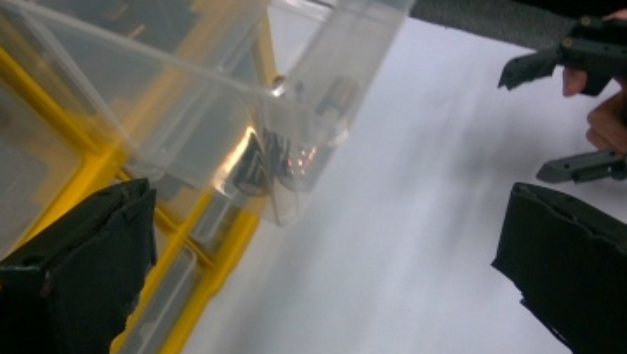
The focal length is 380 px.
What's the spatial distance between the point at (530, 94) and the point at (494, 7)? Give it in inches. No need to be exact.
approx. 39 in
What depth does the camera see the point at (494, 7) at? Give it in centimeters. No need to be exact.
approx. 126 cm
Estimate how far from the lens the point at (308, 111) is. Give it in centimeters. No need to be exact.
approx. 7 cm
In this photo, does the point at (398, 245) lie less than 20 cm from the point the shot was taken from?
no
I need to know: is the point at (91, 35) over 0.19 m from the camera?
no
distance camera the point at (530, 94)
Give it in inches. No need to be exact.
approx. 17 in
